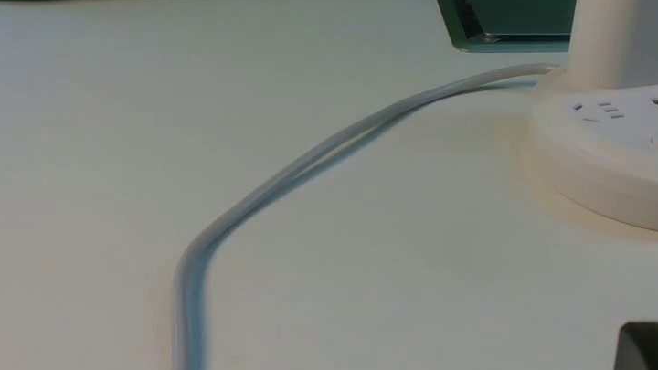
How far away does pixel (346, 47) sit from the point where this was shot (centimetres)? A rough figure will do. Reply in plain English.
I'd say 52 centimetres.

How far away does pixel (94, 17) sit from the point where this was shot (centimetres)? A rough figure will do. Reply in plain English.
I'd say 56 centimetres.

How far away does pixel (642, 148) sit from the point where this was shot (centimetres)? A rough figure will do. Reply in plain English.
I'd say 37 centimetres.

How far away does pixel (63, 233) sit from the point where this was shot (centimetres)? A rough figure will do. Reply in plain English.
I'd say 37 centimetres.

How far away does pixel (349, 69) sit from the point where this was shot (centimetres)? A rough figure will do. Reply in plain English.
I'd say 50 centimetres.

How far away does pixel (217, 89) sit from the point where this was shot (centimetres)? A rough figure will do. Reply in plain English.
I'd say 48 centimetres.

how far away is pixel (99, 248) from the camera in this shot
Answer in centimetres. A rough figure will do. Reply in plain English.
It's roughly 37 centimetres from the lens.

